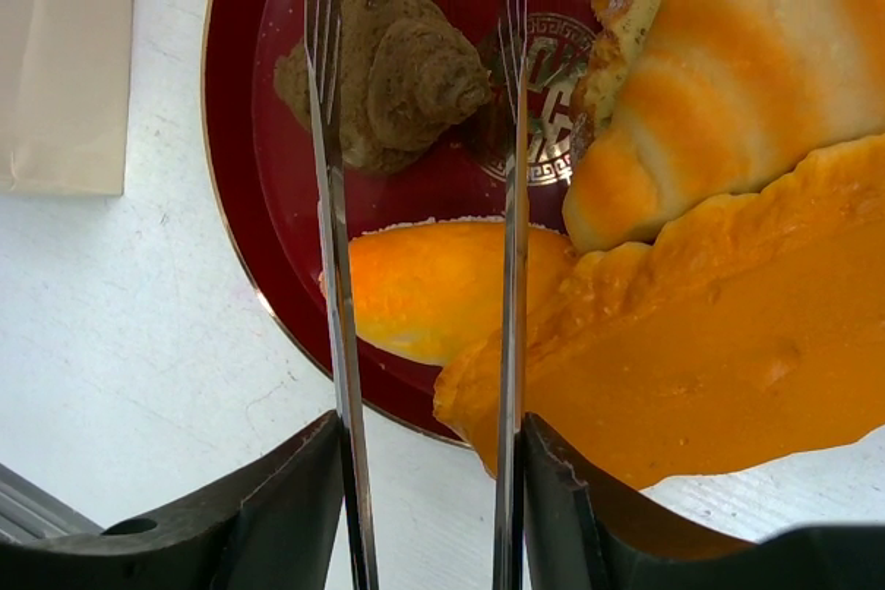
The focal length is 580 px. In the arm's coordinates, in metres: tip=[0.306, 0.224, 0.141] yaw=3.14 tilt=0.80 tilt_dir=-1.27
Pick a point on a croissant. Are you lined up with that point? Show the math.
Croissant: at (737, 87)
Spot straight below the gripper: (473, 396)
Error right in the image ~ 0.074 m
Error up in the image ~ 0.092 m
Image right, in the arm's axes = (cos(yaw), sin(yaw)) = (cos(3.14), sin(3.14)) = (-1.000, 0.002)
Image up, in the arm's axes = (-sin(yaw), cos(yaw)) = (-0.002, -1.000)
Move = error right * image right + error up * image up = 0.074 * (-1.000, 0.002) + 0.092 * (-0.002, -1.000) = (-0.074, -0.092) m
Goal = tip + move = (0.306, 0.224) + (-0.074, -0.092) = (0.232, 0.132) m
Length of the move = sqrt((-0.074)**2 + (-0.092)**2) = 0.118 m
Lined up (within 0.02 m)? 0.118 >= 0.02, so no
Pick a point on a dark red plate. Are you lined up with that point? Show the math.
Dark red plate: at (259, 150)
Spot straight below the gripper: (473, 396)
Error right in the image ~ -0.133 m
Error up in the image ~ 0.102 m
Image right, in the arm's axes = (cos(yaw), sin(yaw)) = (cos(3.14), sin(3.14)) = (-1.000, 0.002)
Image up, in the arm's axes = (-sin(yaw), cos(yaw)) = (-0.002, -1.000)
Move = error right * image right + error up * image up = -0.133 * (-1.000, 0.002) + 0.102 * (-0.002, -1.000) = (0.133, -0.102) m
Goal = tip + move = (0.306, 0.224) + (0.133, -0.102) = (0.439, 0.122) m
Length of the move = sqrt(0.133**2 + (-0.102)**2) = 0.168 m
Lined up (within 0.02 m)? 0.168 >= 0.02, so no
